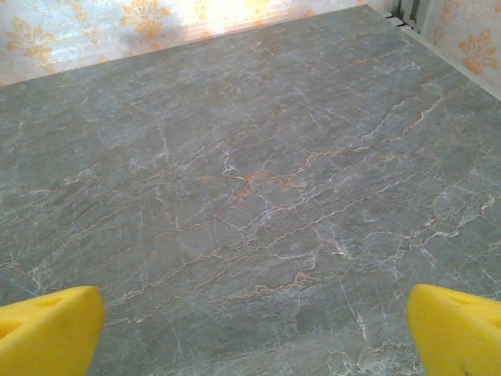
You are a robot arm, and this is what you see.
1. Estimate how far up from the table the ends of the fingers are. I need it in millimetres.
Roughly 67 millimetres
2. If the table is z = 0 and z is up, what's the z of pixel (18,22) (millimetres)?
Roughly 57 millimetres
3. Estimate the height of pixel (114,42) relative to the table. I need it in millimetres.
Roughly 15 millimetres
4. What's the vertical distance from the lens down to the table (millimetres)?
Roughly 160 millimetres
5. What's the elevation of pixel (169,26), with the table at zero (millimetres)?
Roughly 20 millimetres
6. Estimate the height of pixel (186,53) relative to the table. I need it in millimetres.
Roughly 0 millimetres
